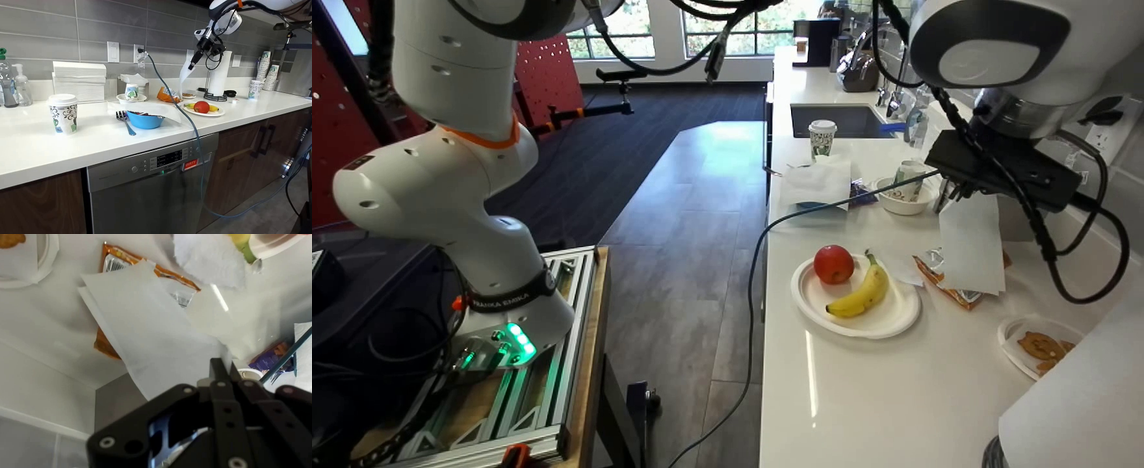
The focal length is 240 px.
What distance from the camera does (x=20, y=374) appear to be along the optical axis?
1.350 ft

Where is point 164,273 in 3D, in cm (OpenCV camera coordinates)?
(1.1, -9.9, 30.8)

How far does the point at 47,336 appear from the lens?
395mm

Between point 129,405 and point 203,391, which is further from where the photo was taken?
point 129,405

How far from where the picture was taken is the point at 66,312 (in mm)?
364

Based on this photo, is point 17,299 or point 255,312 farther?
point 255,312

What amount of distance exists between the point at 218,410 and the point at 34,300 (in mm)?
328

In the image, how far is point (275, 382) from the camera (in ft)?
1.914

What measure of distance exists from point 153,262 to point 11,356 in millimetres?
276

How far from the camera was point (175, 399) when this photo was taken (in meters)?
0.110

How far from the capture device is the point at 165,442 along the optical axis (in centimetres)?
10.7

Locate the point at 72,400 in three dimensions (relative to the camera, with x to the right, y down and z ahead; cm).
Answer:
(-16.1, 9.6, 48.0)

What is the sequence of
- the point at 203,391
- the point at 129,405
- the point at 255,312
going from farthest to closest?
the point at 129,405 → the point at 255,312 → the point at 203,391

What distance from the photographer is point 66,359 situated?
0.440 metres

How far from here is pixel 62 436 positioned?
445mm

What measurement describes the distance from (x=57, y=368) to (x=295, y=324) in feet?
1.412

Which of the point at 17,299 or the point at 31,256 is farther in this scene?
the point at 17,299

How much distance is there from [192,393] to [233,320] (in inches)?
13.24

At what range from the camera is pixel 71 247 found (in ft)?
0.969

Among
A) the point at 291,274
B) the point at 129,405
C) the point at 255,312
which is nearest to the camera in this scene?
the point at 291,274

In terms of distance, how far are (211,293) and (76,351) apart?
0.251 meters

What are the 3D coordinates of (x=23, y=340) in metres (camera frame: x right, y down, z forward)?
(-0.207, -0.017, 0.397)

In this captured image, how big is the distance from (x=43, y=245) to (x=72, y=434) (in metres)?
0.328
